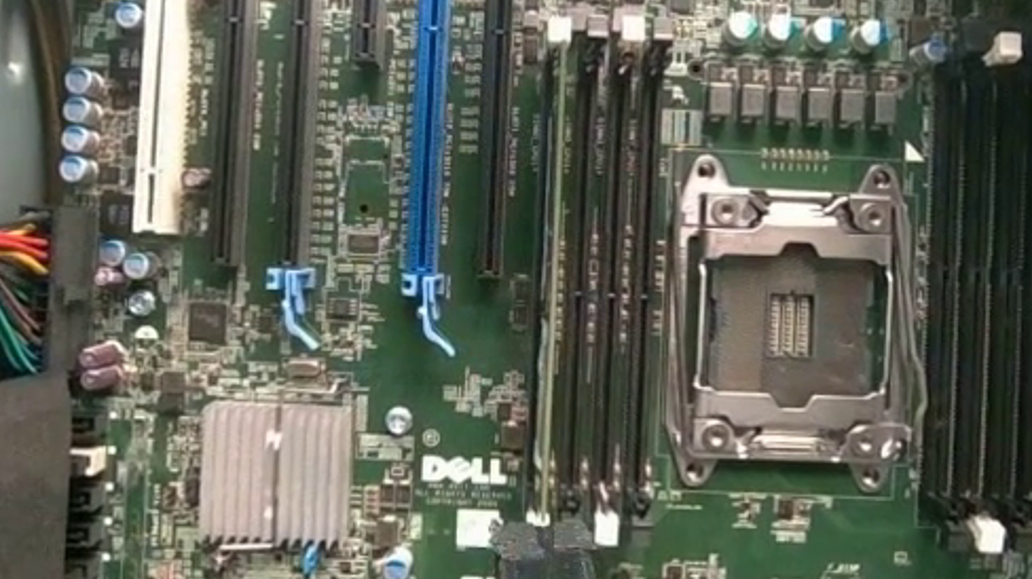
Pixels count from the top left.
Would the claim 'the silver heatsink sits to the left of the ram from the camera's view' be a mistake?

no

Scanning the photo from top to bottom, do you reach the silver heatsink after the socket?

yes

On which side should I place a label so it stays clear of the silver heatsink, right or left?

right

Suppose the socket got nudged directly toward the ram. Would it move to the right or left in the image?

left

